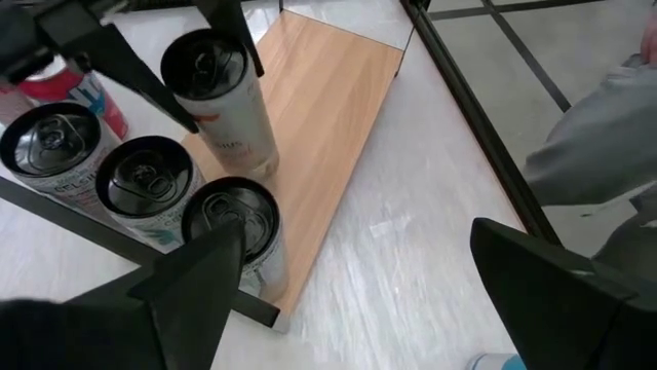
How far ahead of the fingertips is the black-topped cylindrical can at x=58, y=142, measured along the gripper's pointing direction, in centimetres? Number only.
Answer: 10.0
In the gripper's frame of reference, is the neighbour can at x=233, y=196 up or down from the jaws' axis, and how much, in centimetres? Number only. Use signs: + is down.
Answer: 2.0
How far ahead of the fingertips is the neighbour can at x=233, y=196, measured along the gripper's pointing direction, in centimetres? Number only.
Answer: 8.4
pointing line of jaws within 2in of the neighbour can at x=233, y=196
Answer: Nope.
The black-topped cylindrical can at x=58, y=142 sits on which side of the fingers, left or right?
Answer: left
